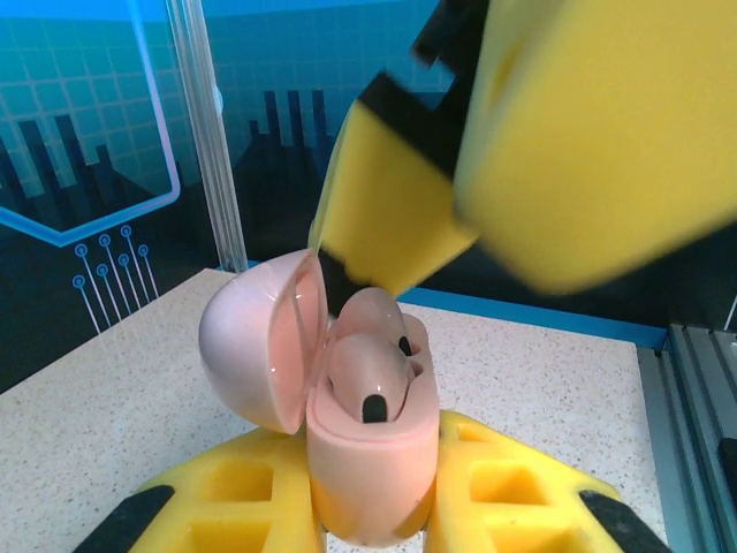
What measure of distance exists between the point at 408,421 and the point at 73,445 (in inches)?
20.85

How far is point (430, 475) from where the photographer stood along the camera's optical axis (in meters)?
0.062

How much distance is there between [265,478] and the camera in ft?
0.219

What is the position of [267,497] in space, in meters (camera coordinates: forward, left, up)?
(0.067, 0.015, -0.033)

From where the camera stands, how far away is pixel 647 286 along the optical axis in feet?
1.949

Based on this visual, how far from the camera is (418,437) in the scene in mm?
59

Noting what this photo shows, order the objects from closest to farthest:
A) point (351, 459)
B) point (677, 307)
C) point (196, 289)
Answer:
point (351, 459), point (677, 307), point (196, 289)

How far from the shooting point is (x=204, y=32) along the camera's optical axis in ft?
2.267

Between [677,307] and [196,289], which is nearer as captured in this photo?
[677,307]

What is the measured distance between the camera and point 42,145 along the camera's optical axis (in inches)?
21.47

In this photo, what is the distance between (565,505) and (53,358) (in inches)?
27.63

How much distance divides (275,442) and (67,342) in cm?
67.0

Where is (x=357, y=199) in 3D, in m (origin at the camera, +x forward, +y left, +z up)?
(0.121, 0.003, 0.020)

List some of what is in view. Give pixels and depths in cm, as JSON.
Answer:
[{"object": "pink charging case", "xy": [369, 455], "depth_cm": 5.8}]

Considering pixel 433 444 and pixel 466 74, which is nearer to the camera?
pixel 433 444

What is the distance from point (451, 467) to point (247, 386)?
0.105 ft

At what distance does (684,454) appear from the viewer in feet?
1.396

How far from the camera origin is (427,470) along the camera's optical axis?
6.2cm
